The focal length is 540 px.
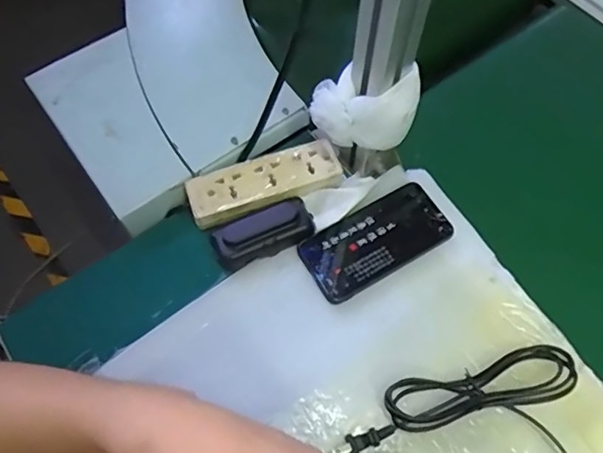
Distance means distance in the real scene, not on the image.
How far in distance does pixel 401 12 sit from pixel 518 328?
322 millimetres

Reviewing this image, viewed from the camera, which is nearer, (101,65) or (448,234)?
(448,234)

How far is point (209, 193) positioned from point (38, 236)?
123.9 cm

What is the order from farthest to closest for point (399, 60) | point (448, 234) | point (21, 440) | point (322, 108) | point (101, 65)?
point (101, 65), point (448, 234), point (322, 108), point (399, 60), point (21, 440)

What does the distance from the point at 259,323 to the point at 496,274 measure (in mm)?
248

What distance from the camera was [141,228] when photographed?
1.976ft

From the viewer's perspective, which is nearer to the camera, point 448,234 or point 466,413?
point 466,413

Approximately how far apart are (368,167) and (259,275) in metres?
0.169

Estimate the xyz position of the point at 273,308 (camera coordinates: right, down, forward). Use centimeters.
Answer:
(-2.8, 8.0, 53.1)

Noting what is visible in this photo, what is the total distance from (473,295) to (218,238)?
0.879ft

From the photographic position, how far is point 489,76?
70.5cm

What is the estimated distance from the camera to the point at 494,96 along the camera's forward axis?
724mm

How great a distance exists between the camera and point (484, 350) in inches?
20.62

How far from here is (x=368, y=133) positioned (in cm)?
52.0

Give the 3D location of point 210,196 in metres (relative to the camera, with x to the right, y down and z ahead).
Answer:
(-0.098, -0.033, 0.577)

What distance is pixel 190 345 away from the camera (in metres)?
0.518

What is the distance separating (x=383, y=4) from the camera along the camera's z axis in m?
0.405

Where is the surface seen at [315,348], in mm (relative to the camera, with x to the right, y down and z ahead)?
(14, 117, 523)

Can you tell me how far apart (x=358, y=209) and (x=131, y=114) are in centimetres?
29.4

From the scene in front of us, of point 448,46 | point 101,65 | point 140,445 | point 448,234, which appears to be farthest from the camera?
point 448,46

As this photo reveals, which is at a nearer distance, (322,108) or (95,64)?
(322,108)

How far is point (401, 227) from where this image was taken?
0.568 m

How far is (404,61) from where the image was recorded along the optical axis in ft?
1.511
